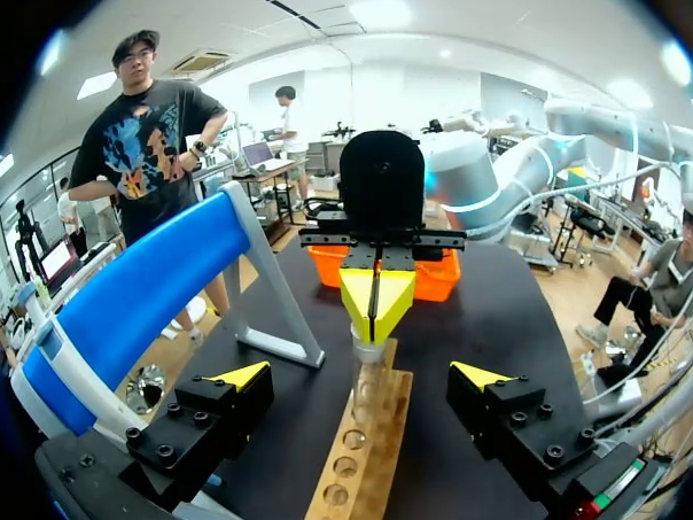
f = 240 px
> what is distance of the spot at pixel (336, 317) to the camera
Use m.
0.438 metres
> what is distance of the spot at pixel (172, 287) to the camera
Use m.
0.163 metres
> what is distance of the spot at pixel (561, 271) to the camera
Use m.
1.710 metres
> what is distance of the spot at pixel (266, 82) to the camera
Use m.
4.420 metres
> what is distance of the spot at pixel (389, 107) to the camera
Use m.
4.184 metres
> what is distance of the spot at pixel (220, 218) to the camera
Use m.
0.216 metres
